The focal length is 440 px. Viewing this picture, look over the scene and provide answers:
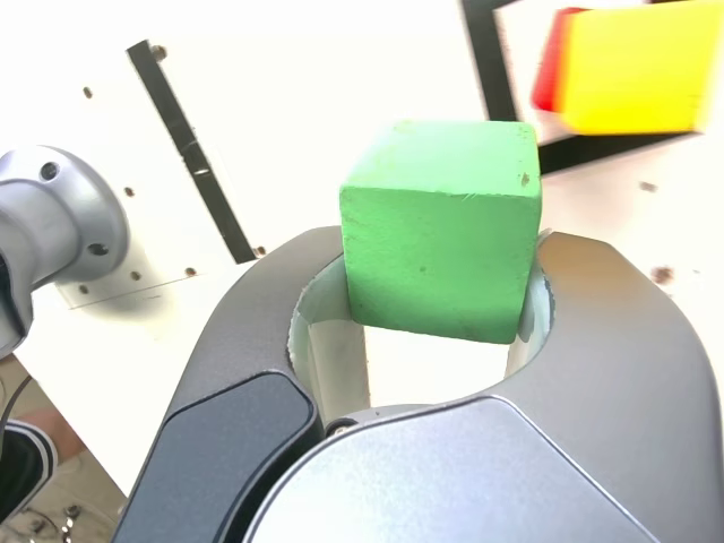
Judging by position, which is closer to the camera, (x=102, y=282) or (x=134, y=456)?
(x=102, y=282)

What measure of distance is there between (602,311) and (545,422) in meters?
0.028

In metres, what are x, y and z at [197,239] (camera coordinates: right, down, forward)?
(-0.116, -0.024, 0.318)

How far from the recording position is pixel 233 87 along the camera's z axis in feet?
0.859

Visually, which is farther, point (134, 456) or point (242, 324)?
point (134, 456)

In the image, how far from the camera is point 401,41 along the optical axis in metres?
0.231

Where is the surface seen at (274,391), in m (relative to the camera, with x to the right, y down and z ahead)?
(-0.014, 0.019, 0.071)

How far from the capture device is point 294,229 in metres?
0.296

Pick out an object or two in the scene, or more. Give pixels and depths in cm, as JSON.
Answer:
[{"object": "green cube", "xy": [440, 226], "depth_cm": 8.8}, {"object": "red cube", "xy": [549, 70], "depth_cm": 18.7}]

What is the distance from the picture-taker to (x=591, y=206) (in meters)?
0.248

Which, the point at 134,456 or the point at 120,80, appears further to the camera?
the point at 134,456

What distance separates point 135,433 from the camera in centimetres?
44.3

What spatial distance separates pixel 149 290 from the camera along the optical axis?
1.148 feet

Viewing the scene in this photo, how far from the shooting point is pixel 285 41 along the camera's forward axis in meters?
0.243

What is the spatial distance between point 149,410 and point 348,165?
1.036 ft

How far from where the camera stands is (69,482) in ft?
6.808

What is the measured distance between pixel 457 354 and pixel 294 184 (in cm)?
16.2

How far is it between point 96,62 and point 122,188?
8.1 cm
